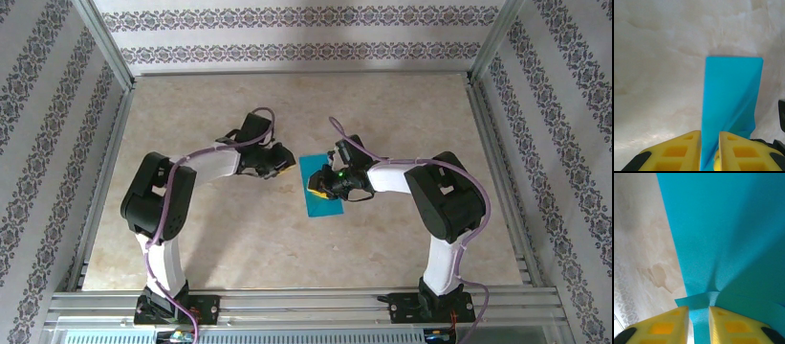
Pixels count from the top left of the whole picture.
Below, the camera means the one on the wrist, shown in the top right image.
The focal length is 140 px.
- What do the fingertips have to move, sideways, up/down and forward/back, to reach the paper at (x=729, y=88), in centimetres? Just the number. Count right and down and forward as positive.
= 2.1, 0.0, 7.2
